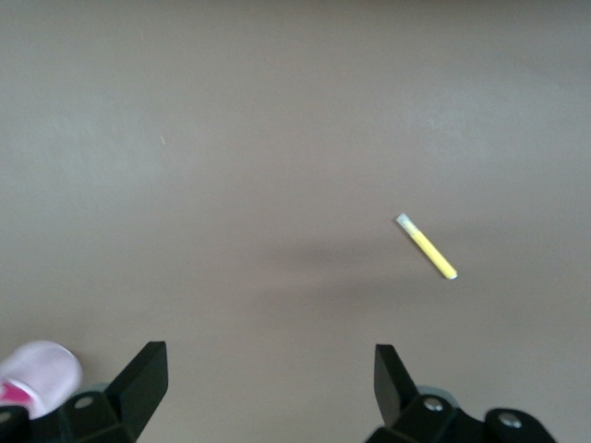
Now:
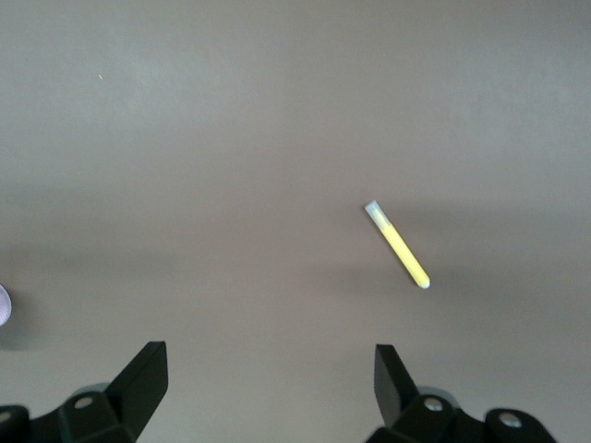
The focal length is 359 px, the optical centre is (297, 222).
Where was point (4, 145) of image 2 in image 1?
[72, 211]
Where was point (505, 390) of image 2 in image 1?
[529, 356]
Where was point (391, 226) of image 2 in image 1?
[420, 232]
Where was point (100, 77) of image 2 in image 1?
[162, 140]
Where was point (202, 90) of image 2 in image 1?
[253, 141]
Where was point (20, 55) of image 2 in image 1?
[89, 130]
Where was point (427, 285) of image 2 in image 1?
[453, 276]
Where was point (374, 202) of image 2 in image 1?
[403, 214]
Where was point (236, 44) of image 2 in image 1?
[278, 102]
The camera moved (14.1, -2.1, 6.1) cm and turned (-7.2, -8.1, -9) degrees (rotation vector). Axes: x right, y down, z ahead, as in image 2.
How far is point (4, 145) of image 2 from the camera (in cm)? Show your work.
In image 1: (72, 211)
Lens distortion: small
With the camera's turn undone = (72, 211) rotated by (7.2, 8.1, 9) degrees = (142, 139)
Parallax in x = 142 - 4 = 138 px
Pixels from centre = 142 - 297 = -155 px
Depth = (focal length * move right - pixels from centre * move ahead) / parallax = (359 * 14.1 - (-155) * 6.1) / 138 = (5061.9 - (-945.5)) / 138 = 6007.4 / 138 = 43.5 cm
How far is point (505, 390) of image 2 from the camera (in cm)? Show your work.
In image 1: (529, 356)
Lens distortion: small
With the camera's turn undone = (529, 356) rotated by (7.2, 8.1, 9) degrees = (572, 358)
Parallax in x = 572 - 505 = 67 px
Pixels from centre = 572 - 297 = 275 px
Depth = (focal length * move right - pixels from centre * move ahead) / parallax = (359 * 14.1 - 275 * 6.1) / 67 = (5061.9 - 1677.5) / 67 = 3384.4 / 67 = 50.5 cm
